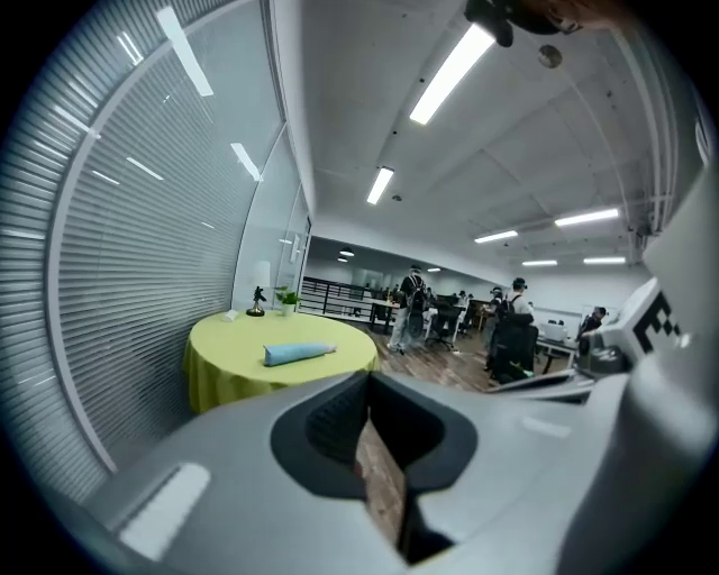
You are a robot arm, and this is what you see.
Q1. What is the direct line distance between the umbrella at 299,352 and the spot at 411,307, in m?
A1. approx. 2.46 metres

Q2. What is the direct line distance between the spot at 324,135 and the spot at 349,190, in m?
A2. approx. 1.76 metres

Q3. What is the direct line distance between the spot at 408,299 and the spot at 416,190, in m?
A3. approx. 2.80 metres

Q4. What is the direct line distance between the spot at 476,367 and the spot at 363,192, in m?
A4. approx. 4.70 metres

